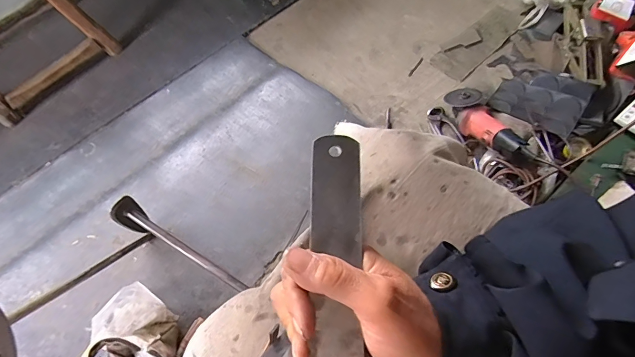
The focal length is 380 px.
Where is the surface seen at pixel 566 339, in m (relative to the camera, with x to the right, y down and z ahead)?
(0.147, 0.095, 0.219)

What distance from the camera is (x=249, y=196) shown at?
2.992 feet

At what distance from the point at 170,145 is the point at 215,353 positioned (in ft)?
2.34

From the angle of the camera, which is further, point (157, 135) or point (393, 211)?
point (157, 135)

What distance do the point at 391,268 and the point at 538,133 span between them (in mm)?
708

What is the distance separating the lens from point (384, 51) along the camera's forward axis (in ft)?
3.45

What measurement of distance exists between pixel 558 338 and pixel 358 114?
0.81 metres

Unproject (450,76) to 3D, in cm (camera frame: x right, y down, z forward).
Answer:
(35.1, -26.8, 98.1)

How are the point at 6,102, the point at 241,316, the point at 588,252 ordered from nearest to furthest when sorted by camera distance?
the point at 588,252 < the point at 241,316 < the point at 6,102

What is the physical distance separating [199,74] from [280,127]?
0.960ft

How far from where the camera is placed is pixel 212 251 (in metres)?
0.85

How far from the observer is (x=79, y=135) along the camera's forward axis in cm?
100.0

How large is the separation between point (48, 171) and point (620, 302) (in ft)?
3.69

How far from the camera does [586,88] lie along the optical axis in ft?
2.44

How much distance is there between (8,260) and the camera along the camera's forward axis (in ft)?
2.85

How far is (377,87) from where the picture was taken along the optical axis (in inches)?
39.84

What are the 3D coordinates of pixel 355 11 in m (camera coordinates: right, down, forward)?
(0.116, -0.503, 1.132)

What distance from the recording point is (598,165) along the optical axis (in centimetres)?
63.6

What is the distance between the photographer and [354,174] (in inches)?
10.36

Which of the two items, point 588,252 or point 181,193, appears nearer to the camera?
point 588,252

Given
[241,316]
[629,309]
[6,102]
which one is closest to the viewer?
[629,309]

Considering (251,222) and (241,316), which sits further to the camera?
(251,222)

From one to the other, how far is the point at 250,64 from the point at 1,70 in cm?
76.2
